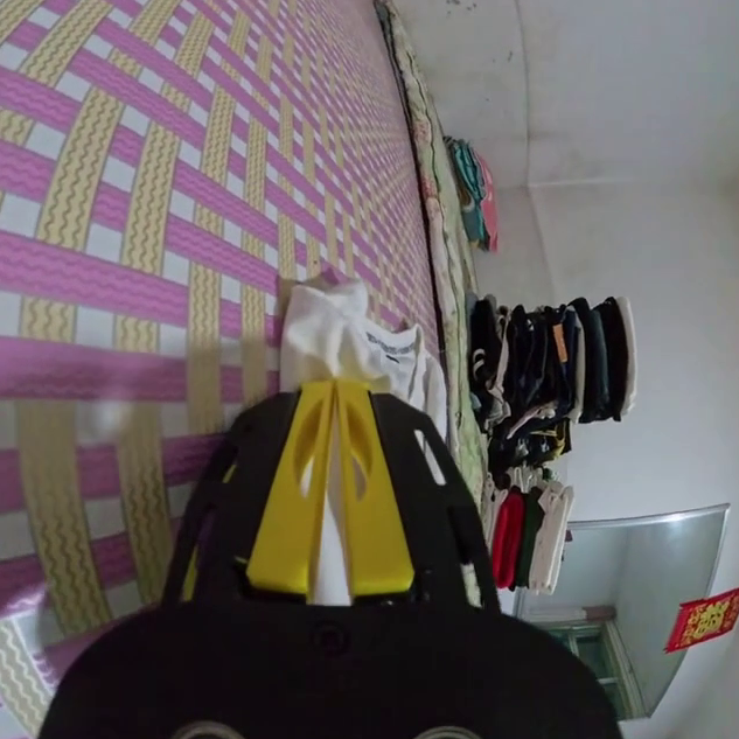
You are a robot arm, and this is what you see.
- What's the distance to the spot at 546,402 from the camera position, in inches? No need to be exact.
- About 32 inches.
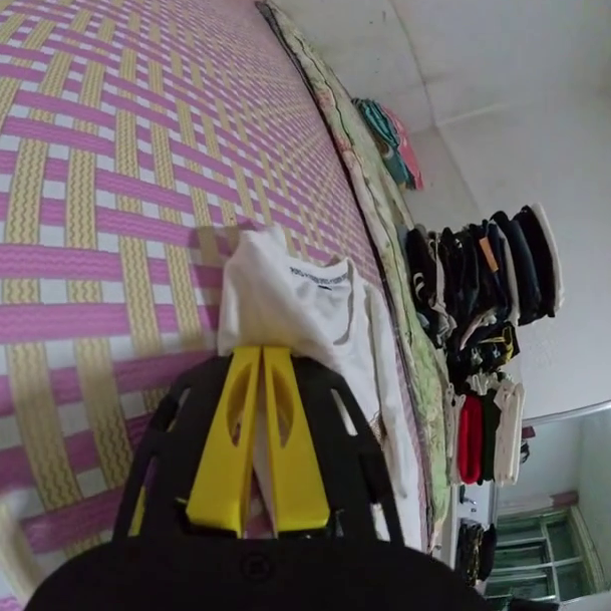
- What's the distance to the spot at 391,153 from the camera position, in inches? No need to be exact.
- About 65 inches.
